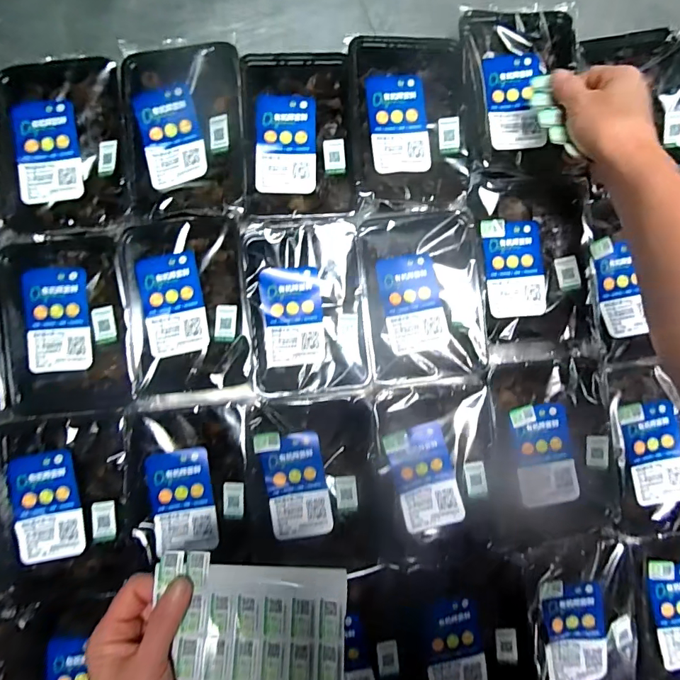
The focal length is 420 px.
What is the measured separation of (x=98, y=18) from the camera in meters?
0.485

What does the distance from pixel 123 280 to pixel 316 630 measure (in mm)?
348

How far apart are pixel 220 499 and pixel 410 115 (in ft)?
1.427

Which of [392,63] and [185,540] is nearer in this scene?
[185,540]

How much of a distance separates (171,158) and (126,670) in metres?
0.430

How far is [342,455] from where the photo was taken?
0.431 metres

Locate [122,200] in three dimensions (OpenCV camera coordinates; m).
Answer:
(-0.214, -0.137, 0.415)

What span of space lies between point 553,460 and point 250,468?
30.5cm

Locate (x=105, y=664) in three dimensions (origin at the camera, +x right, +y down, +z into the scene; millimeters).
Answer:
(-155, 215, 279)

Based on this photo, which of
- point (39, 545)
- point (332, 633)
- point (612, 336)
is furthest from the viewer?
point (612, 336)

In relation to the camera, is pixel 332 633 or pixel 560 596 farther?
pixel 560 596

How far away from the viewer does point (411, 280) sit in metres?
0.434

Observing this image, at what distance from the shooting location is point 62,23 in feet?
1.569

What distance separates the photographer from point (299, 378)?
422 millimetres

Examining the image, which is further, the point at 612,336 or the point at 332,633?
the point at 612,336

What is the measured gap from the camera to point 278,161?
43.0cm

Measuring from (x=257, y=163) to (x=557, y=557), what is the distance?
49.5cm

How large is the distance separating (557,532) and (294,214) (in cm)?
41.3

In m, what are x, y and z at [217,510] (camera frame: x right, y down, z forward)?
(-0.119, 0.166, 0.410)

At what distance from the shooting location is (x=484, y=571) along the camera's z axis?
417mm

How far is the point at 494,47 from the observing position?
445 mm

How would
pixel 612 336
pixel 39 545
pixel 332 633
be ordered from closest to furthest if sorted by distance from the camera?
pixel 332 633
pixel 39 545
pixel 612 336

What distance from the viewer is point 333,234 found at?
428mm
